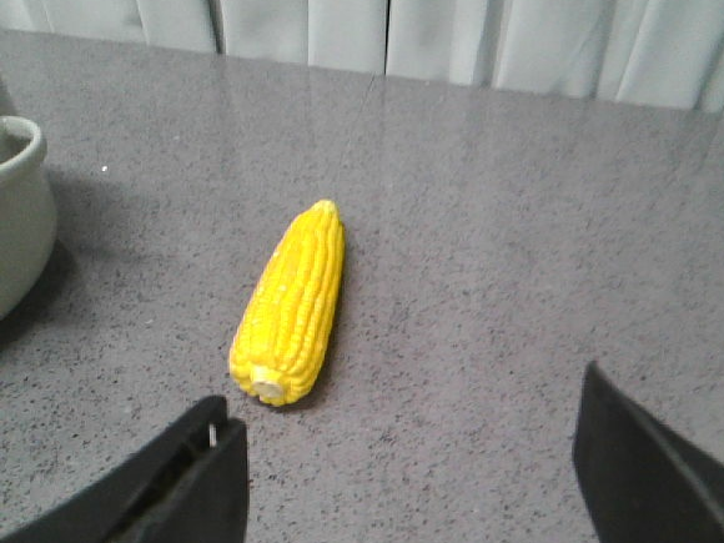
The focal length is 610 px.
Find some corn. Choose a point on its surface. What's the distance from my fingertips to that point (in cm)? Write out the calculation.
Where the fingertips would meet: at (411, 435), depth ≈ 11.7 cm
Corn: at (278, 348), depth ≈ 33.4 cm
Ahead = object depth - fingertip depth = 33.4 - 11.7 = 21.7 cm
Right of the fingertips ≈ -6.6 cm
Down from the fingertips ≈ 1.3 cm
Total distance = sqrt(ahead^2 + right^2 + down^2) = sqrt(21.7^2 + (-6.6)^2 + 1.3^2) = 22.7 cm
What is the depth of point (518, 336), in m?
0.415
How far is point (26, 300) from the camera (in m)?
0.409
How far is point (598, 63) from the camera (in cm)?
68.6
